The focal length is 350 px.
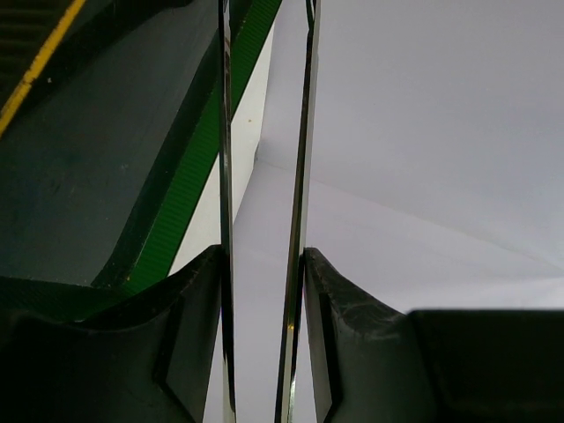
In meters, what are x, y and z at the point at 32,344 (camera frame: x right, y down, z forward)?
(-0.027, 0.014, 0.037)

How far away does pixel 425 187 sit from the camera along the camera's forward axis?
0.770 metres

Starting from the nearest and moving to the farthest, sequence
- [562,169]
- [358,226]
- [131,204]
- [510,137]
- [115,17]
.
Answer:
[115,17], [131,204], [510,137], [562,169], [358,226]

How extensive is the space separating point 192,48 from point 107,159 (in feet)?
0.306

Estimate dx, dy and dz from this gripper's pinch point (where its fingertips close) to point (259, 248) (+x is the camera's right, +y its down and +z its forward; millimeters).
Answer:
(-36, 73, 759)

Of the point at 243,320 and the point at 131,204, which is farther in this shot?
the point at 243,320

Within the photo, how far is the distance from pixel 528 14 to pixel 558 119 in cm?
18.4

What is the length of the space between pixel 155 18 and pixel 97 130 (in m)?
0.057

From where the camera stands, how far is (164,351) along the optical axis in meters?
0.070

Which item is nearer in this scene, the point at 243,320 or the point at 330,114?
the point at 330,114

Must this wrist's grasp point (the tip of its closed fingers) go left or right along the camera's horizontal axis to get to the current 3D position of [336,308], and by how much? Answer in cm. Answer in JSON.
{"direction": "right", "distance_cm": 1.9}

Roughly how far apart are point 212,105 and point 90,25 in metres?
0.154

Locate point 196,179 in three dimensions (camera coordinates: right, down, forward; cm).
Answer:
(-5.6, -2.5, 24.6)

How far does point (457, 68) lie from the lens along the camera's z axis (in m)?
0.423

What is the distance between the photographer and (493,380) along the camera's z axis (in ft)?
0.097

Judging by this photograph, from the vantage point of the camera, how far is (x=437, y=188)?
75.5cm

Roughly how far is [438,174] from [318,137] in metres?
0.254

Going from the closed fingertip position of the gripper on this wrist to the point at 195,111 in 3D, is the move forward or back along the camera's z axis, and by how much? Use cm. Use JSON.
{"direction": "forward", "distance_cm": 9.5}

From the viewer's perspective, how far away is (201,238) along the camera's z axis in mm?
468

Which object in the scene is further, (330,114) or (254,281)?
(254,281)

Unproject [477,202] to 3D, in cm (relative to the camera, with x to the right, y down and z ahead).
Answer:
(44.3, -2.8, 75.4)

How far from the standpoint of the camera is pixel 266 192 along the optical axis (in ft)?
3.087

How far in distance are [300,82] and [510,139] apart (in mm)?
333

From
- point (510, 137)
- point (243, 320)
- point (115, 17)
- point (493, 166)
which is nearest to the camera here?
point (115, 17)

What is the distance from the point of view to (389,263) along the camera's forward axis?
93.4 centimetres

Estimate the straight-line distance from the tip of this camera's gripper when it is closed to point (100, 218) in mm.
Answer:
78

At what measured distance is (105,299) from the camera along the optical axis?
0.619 ft
